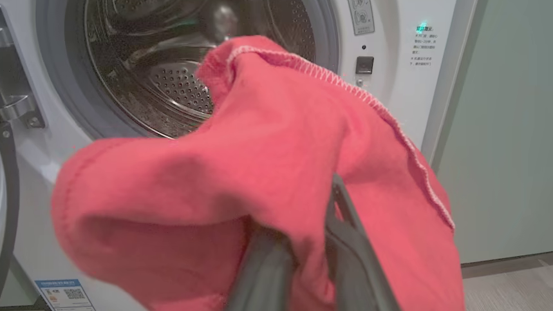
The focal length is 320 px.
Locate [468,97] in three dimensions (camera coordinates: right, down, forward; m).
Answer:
(0.262, -0.080, 0.401)

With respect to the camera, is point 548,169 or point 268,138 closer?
point 268,138

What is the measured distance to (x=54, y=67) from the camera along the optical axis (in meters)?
0.379

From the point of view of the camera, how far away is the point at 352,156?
4.57 inches

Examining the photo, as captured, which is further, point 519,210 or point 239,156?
point 519,210

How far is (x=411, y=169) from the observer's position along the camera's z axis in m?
0.143

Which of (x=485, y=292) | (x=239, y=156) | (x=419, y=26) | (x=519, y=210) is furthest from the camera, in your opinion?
(x=485, y=292)

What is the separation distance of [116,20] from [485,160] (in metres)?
0.535

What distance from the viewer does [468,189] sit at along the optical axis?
0.492m

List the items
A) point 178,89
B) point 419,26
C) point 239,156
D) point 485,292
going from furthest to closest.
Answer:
point 485,292 → point 178,89 → point 419,26 → point 239,156

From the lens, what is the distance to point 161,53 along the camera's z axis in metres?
0.387

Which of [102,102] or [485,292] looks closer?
[102,102]

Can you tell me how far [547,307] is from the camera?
1.949 ft

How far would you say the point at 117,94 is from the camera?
41.1cm

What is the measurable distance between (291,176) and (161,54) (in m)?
0.352

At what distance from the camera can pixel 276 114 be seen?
9.6 cm

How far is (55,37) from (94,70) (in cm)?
5.0

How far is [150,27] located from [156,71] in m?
0.051

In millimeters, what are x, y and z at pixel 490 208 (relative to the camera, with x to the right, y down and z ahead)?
(382, 97, 523)

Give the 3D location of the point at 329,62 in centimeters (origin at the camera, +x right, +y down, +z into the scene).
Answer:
(6.5, -11.4, 38.2)

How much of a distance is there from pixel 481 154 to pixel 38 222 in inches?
25.58

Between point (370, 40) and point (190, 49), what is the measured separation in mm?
214

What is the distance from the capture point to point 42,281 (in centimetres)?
54.6
